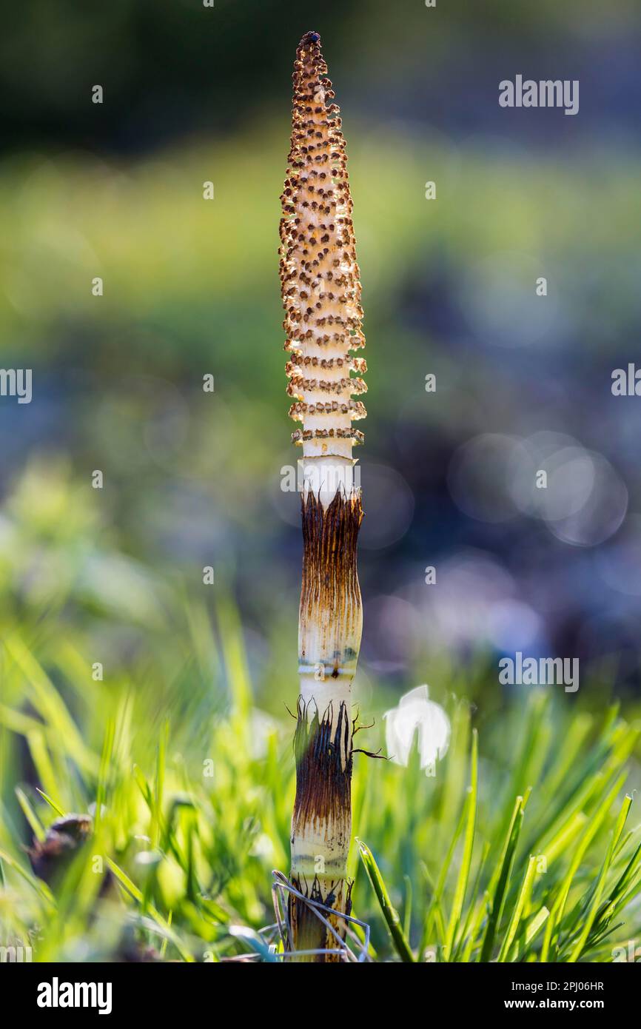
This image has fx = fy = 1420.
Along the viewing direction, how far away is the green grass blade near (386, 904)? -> 11.5 inches
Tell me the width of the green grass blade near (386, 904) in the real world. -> 0.1 inches
